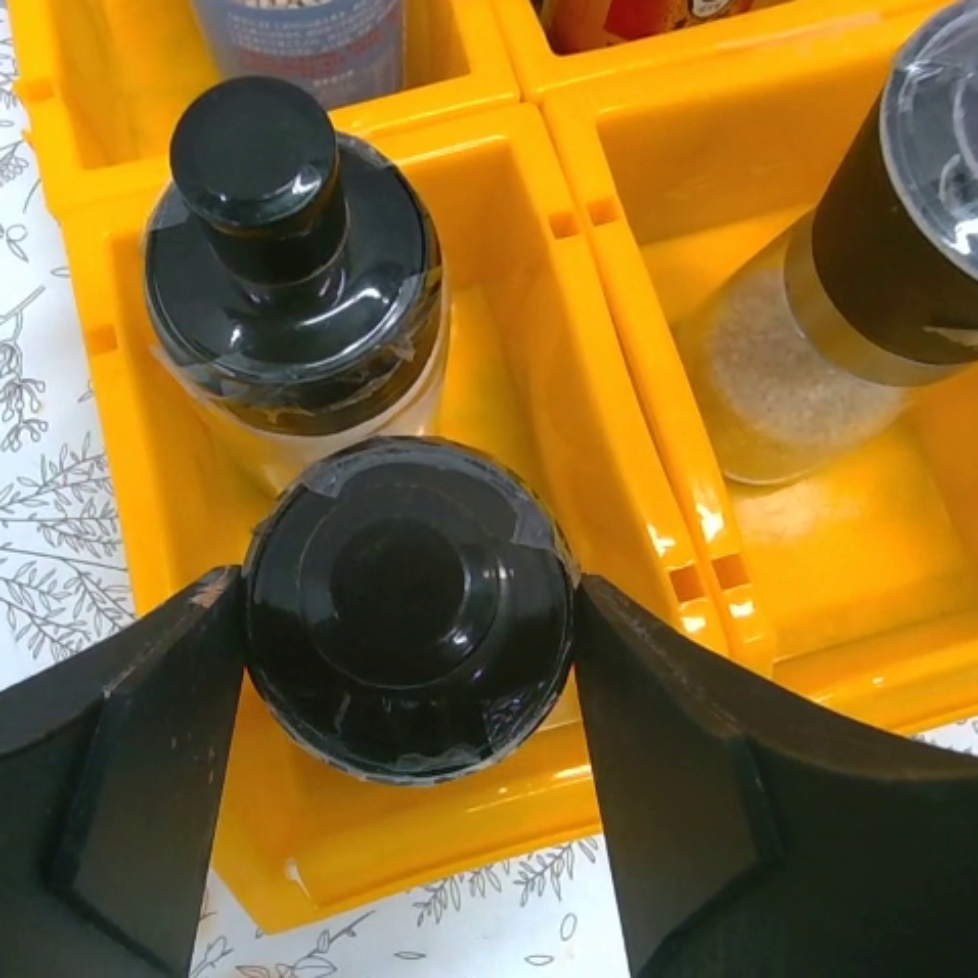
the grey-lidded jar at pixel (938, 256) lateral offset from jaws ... Right by 0.088 meters.
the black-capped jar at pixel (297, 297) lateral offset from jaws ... Left by 0.018 meters.
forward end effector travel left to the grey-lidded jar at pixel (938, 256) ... 0.033 meters.
